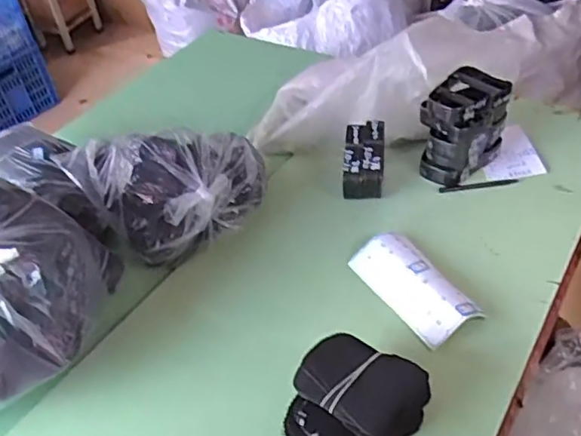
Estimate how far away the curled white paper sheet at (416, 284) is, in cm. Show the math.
Opposite edges: (368, 240), (456, 329)
Physical span ≈ 18.4 cm
Apparent span = sqrt((456 - 368)^2 + (329 - 240)^2) = 125 px
Focal length ≈ 580 px
Distance = focal length * physical span / apparent span = 580 * 18.4 / 125 = 85.4 cm
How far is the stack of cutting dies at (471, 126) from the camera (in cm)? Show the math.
Opposite edges: (459, 68), (459, 184)
Physical span ≈ 20.3 cm
Apparent span = 184 - 68 = 116 px
Distance = focal length * physical span / apparent span = 580 * 20.3 / 116 = 101.5 cm
